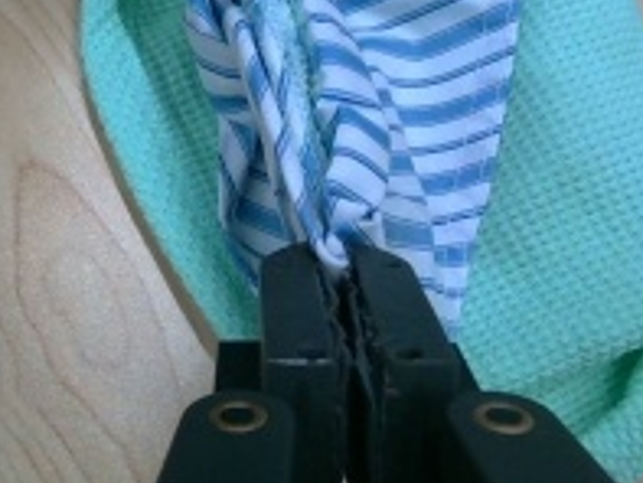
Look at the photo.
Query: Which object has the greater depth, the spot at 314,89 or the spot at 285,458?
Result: The spot at 314,89.
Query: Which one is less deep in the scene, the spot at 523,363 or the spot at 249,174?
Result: The spot at 249,174.
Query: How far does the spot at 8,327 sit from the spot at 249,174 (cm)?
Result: 5.3 centimeters.
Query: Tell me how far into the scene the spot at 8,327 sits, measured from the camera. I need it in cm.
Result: 12.5 centimeters.
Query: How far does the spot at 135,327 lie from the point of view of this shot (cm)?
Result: 13.1 centimeters.
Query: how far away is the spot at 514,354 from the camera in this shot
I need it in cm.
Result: 13.8 centimeters.
